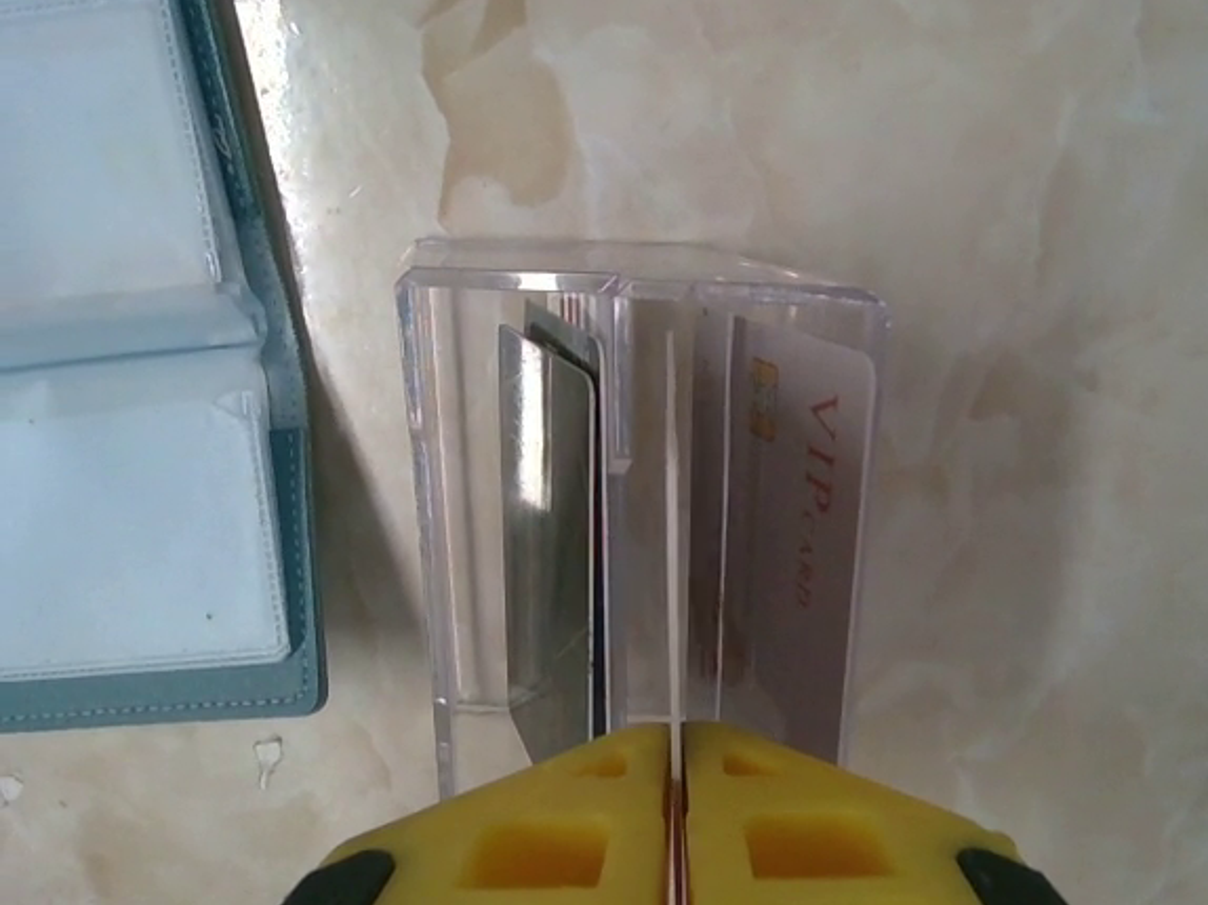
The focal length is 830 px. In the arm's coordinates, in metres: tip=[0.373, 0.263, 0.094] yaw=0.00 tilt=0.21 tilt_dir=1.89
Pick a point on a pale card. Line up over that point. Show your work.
Pale card: at (811, 529)
Going straight down, the gripper lands at: (701, 521)
Offset right in the picture ≈ 0.016 m
Offset up in the picture ≈ 0.019 m
Picture right, in the arm's axes = (cos(yaw), sin(yaw)) = (cos(0.00), sin(0.00)) = (1.000, 0.000)
Picture up, in the arm's axes = (-sin(yaw), cos(yaw)) = (0.000, 1.000)
Move = offset right × picture right + offset up × picture up = 0.016 × (1.000, 0.000) + 0.019 × (0.000, 1.000) = (0.016, 0.019) m
New position = tip + move = (0.373, 0.263) + (0.016, 0.019) = (0.389, 0.282) m
Length of the move = √(0.016² + 0.019²) = 0.025 m
Lined up before moving (within 0.02 m)? 0.025 ≥ 0.02, so no
